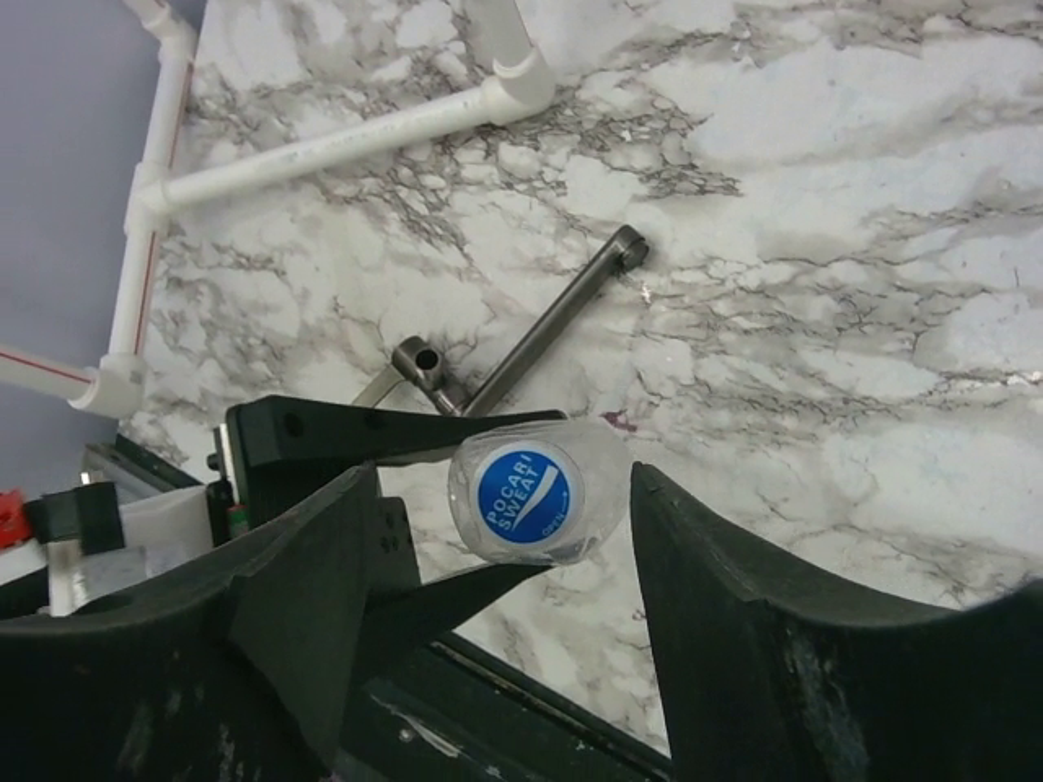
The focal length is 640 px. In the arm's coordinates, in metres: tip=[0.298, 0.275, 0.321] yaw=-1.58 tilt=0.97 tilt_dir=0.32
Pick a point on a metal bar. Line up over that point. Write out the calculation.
Metal bar: pixel (546, 318)
Where the gripper would land: (538, 471)
Offset right in the picture ≈ -0.107 m
Offset up in the picture ≈ 0.083 m
Picture right, in the arm's axes = (cos(yaw), sin(yaw)) = (cos(-1.58), sin(-1.58)) = (-0.009, -1.000)
Picture up, in the arm's axes = (-sin(yaw), cos(yaw)) = (1.000, -0.009)
Move = offset right · picture right + offset up · picture up = -0.107 · (-0.009, -1.000) + 0.083 · (1.000, -0.009) = (0.084, 0.106) m
Goal = tip + move = (0.298, 0.275) + (0.084, 0.106) = (0.382, 0.381) m
Distance to move = √(0.084² + 0.106²) = 0.135 m
Lined up before the move (within 0.02 m)? 0.135 ≥ 0.02, so no
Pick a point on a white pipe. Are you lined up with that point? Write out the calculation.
White pipe: pixel (326, 147)
Where the gripper would land: (538, 471)
Offset right in the picture ≈ -0.281 m
Offset up in the picture ≈ 0.227 m
Picture right, in the arm's axes = (cos(yaw), sin(yaw)) = (cos(-1.58), sin(-1.58)) = (-0.009, -1.000)
Picture up, in the arm's axes = (-sin(yaw), cos(yaw)) = (1.000, -0.009)
Move = offset right · picture right + offset up · picture up = -0.281 · (-0.009, -1.000) + 0.227 · (1.000, -0.009) = (0.230, 0.279) m
Goal = tip + move = (0.298, 0.275) + (0.230, 0.279) = (0.528, 0.554) m
Distance to move = √(0.230² + 0.279²) = 0.362 m
Lined up (within 0.02 m)? 0.362 ≥ 0.02, so no
